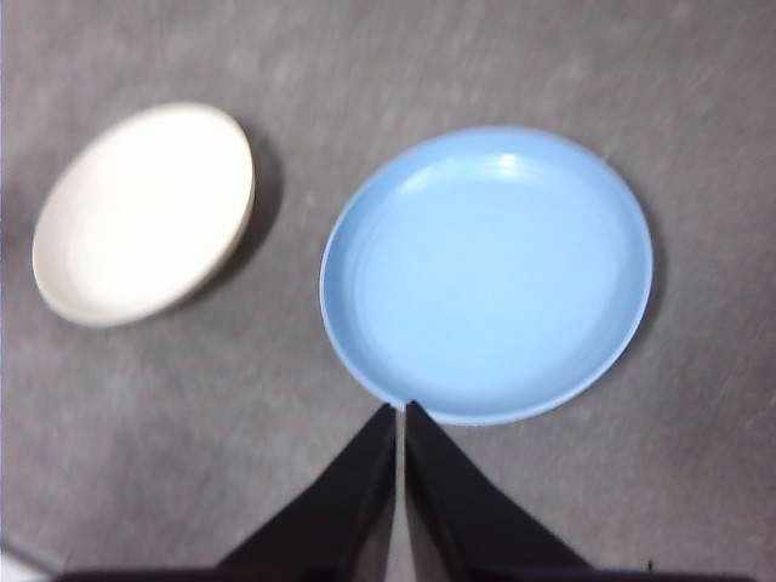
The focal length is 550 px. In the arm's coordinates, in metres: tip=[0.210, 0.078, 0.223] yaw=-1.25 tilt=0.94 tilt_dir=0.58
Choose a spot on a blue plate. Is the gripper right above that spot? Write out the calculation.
Blue plate: at (486, 269)
Going straight down, the gripper lands at: (523, 529)
Gap right in the image ~ -0.004 m
Gap up in the image ~ 0.151 m
Image right, in the arm's axes = (cos(yaw), sin(yaw)) = (cos(-1.25), sin(-1.25)) = (0.315, -0.949)
Image up, in the arm's axes = (-sin(yaw), cos(yaw)) = (0.949, 0.315)
Move = gap right * image right + gap up * image up = -0.004 * (0.315, -0.949) + 0.151 * (0.949, 0.315) = (0.142, 0.051) m
Goal = tip + move = (0.210, 0.078) + (0.142, 0.051) = (0.352, 0.129) m
Distance to move = sqrt(0.142**2 + 0.051**2) = 0.151 m
Lined up (within 0.02 m)? 0.151 >= 0.02, so no
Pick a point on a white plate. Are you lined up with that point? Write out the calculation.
White plate: at (147, 211)
Going straight down, the gripper lands at: (523, 529)
Gap right in the image ~ -0.274 m
Gap up in the image ~ 0.245 m
Image right, in the arm's axes = (cos(yaw), sin(yaw)) = (cos(-1.25), sin(-1.25)) = (0.315, -0.949)
Image up, in the arm's axes = (-sin(yaw), cos(yaw)) = (0.949, 0.315)
Move = gap right * image right + gap up * image up = -0.274 * (0.315, -0.949) + 0.245 * (0.949, 0.315) = (0.146, 0.337) m
Goal = tip + move = (0.210, 0.078) + (0.146, 0.337) = (0.356, 0.415) m
Distance to move = sqrt(0.146**2 + 0.337**2) = 0.367 m
Lined up (within 0.02 m)? 0.367 >= 0.02, so no
